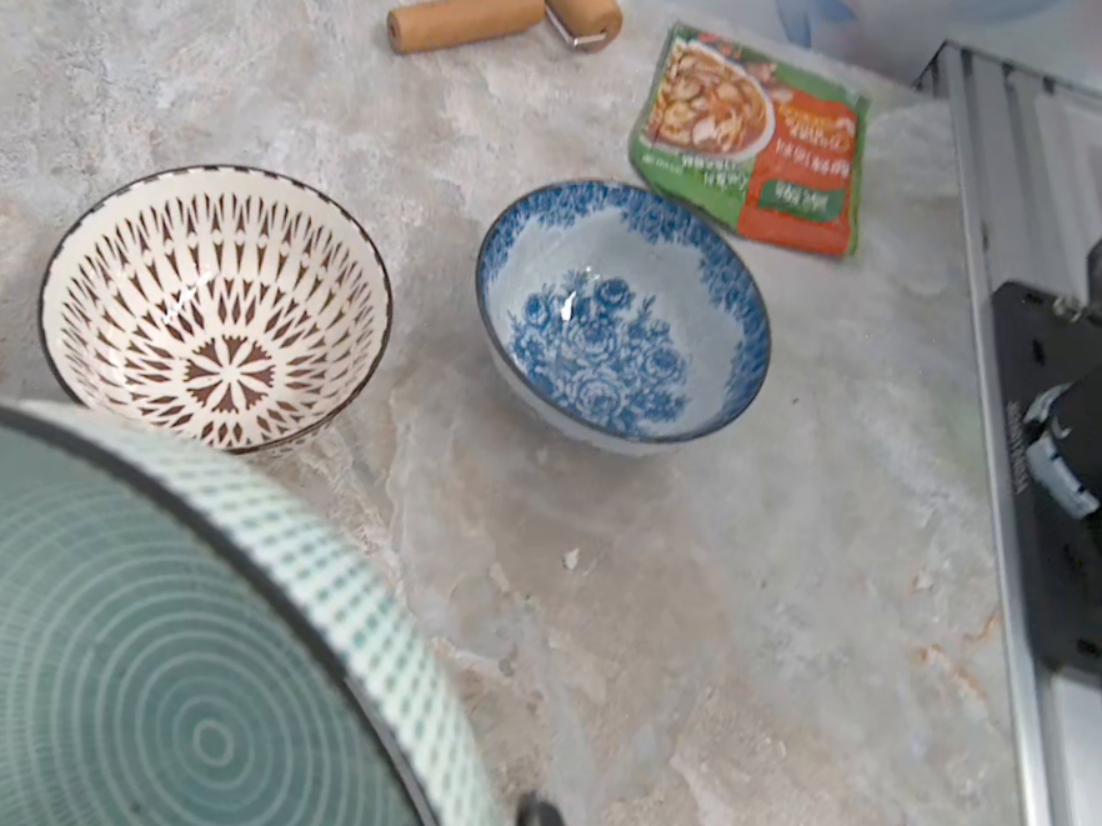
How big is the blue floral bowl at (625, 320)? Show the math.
Real size ~ 10.9 cm
Edge pixels: (579, 181), (667, 445)
Size in pixels = sqrt((667 - 579)**2 + (445 - 181)**2) = 278 px
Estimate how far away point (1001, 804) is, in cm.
30.6
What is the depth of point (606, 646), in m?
0.306
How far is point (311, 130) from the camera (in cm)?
41.3
